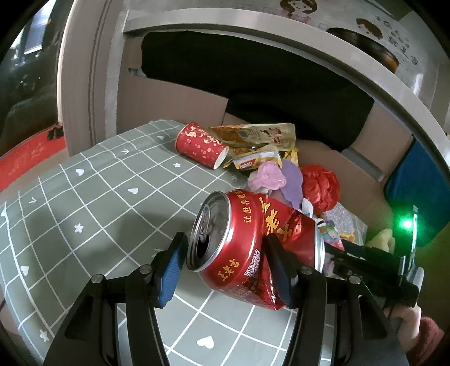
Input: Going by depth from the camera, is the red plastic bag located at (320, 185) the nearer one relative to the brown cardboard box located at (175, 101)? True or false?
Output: true
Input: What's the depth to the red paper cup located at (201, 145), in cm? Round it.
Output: 29 centimeters
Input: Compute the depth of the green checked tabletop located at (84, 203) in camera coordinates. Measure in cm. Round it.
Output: 18 centimeters
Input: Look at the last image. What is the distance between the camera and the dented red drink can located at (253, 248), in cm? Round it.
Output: 10 centimeters
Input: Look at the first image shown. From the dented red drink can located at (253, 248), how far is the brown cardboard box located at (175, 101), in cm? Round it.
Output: 48 centimeters
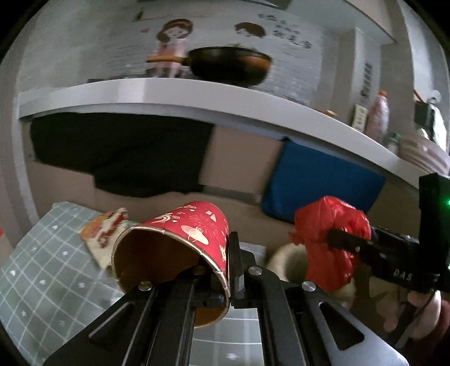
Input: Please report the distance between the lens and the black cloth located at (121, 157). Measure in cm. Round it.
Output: 32 centimeters
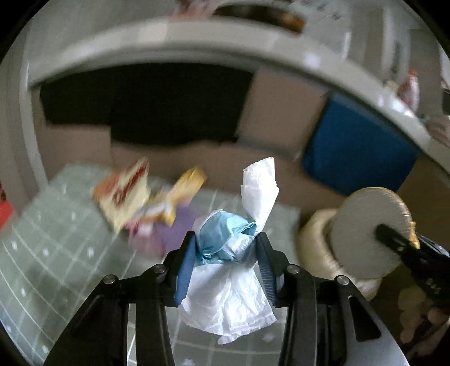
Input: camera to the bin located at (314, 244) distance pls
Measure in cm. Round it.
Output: 28 centimeters
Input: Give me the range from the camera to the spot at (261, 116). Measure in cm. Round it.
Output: 29 centimeters
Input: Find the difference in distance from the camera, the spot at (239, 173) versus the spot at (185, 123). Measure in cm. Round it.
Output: 7 centimeters
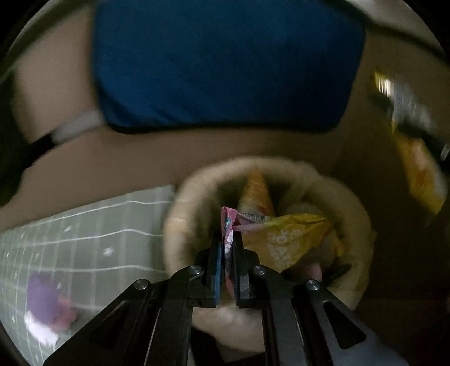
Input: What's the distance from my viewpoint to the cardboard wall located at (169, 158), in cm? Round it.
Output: 21 centimeters
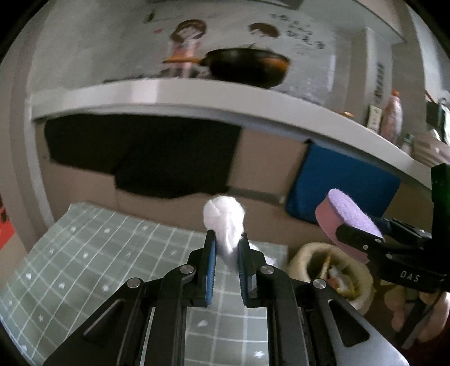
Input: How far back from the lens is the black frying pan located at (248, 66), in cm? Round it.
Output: 43 centimeters
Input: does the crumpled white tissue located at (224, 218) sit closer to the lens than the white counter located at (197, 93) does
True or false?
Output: true
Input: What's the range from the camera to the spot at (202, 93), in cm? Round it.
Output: 27 centimeters
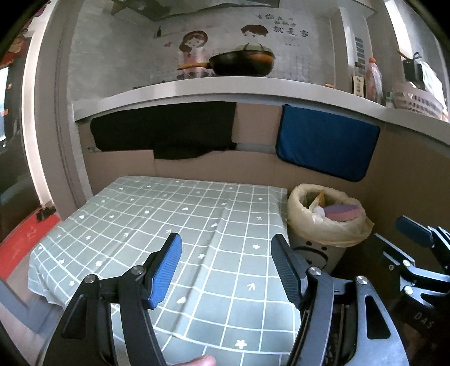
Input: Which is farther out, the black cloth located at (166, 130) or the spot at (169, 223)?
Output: the black cloth located at (166, 130)
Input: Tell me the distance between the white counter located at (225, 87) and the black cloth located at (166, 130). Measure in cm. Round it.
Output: 24 centimeters
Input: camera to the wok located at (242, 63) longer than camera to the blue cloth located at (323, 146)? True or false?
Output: true
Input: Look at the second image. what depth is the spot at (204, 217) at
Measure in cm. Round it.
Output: 11 centimeters
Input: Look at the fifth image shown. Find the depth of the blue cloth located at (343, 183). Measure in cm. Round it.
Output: 34 centimeters
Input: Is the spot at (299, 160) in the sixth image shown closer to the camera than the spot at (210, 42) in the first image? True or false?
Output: false
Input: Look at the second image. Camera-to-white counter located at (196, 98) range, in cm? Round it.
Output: 27 centimeters
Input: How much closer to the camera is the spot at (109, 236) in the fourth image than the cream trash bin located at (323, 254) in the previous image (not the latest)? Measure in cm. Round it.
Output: 23 centimeters
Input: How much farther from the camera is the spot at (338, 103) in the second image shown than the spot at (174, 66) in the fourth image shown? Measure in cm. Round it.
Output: 55 centimeters
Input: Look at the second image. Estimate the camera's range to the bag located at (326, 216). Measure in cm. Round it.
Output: 15 centimeters
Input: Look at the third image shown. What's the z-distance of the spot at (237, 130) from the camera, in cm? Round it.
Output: 31 centimeters
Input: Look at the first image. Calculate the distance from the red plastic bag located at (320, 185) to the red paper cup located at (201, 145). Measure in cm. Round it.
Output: 24 centimeters
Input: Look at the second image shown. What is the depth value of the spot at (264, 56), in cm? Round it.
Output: 42 centimeters
